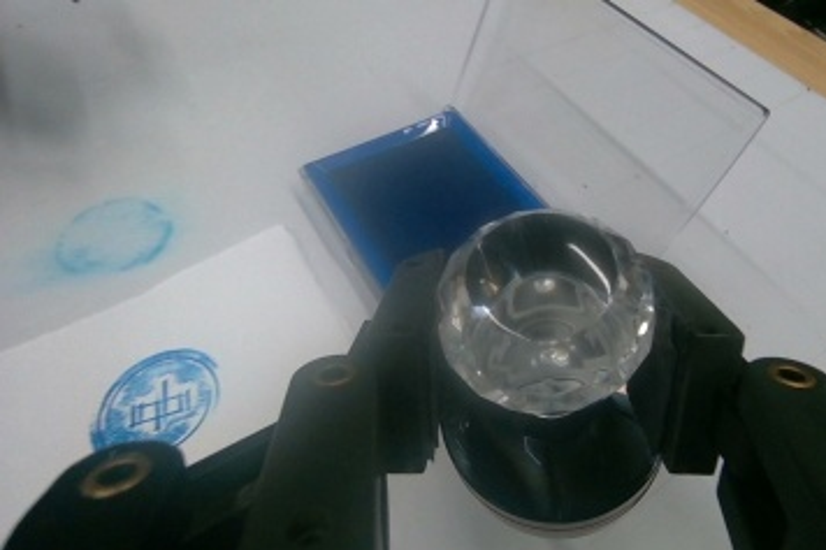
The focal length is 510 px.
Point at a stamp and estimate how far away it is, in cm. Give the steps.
Position in the image: (161, 397)
Edge pixels: (103, 401), (216, 394)
Apparent size = sqrt((216 - 103)^2 + (401 - 394)^2) = 113 px
Real size: about 4.1 cm
Distance from the camera = focal length * real size / apparent size = 510 * 4.1 / 113 = 18.5 cm
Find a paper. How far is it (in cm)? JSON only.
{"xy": [172, 367], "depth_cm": 19.4}
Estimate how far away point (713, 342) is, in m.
0.075
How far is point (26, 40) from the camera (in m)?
0.305
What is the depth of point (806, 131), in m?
0.298
